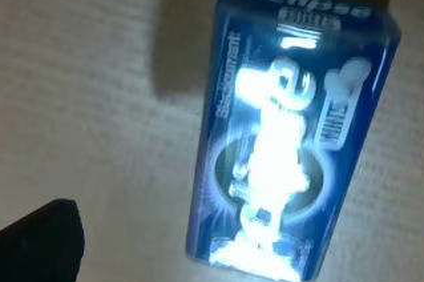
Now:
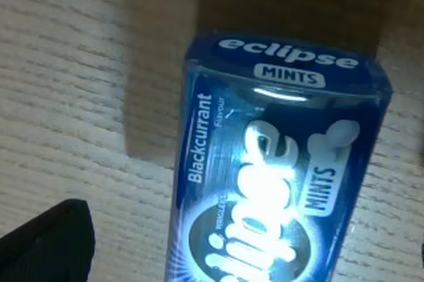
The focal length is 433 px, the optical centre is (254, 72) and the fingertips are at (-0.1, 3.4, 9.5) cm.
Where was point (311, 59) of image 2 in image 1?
[328, 8]
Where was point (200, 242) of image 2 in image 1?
[224, 173]
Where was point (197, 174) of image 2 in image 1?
[224, 110]
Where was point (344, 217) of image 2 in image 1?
[355, 151]
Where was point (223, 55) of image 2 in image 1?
[250, 2]
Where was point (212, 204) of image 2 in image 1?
[236, 137]
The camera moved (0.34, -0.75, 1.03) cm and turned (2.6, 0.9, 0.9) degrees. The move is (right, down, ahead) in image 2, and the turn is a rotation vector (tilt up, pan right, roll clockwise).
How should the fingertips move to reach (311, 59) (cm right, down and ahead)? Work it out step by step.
In image 1: (328, 8)
Lens distortion: small
Corrected for the turn = (328, 8) rotated by (-2.6, -0.9, -0.9) degrees = (320, 27)
Parallax in y = 27 − 59 = -32 px
Pixels from centre = 27 − 72 = -45 px
Depth = (focal length × move down − pixels from centre × move ahead) ÷ parallax = (433 × (-0.75) − (-45) × 1.03) ÷ (-32) = (-324.75 − (-46.35)) ÷ (-32) = -278.4 ÷ (-32) = 8.7 cm
Right of the camera = (x − centre x) × depth ÷ focal length = (311 − 254) × 8.7 ÷ 433 = 1.1 cm
Down from the camera = (y − centre y) × depth ÷ focal length = (59 − 72) × 8.7 ÷ 433 = -0.3 cm
Offset = (right, down, depth) − fingertips = (1.1, -0.3, 8.7) − (-0.1, 3.4, 9.5) = (1.2, -3.7, -0.8) cm
Between the fingers? no
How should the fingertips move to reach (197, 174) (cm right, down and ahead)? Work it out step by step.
In image 1: (224, 110)
Lens distortion: small
Corrected for the turn = (224, 110) rotated by (-2.6, -0.9, -0.9) degrees = (218, 130)
Parallax in y = 130 − 174 = -44 px
Pixels from centre = 130 − 72 = 58 px
Depth = (focal length × move down − pixels from centre × move ahead) ÷ parallax = (433 × (-0.75) − 58 × 1.03) ÷ (-44) = (-324.75 − 59.74) ÷ (-44) = -384.49 ÷ (-44) = 8.7 cm
Right of the camera = (x − centre x) × depth ÷ focal length = (197 − 254) × 8.7 ÷ 433 = -1.1 cm
Down from the camera = (y − centre y) × depth ÷ focal length = (174 − 72) × 8.7 ÷ 433 = 2.0 cm
Offset = (right, down, depth) − fingertips = (-1.1, 2.0, 8.7) − (-0.1, 3.4, 9.5) = (-1.0, -1.4, -0.8) cm
Between the fingers? maybe
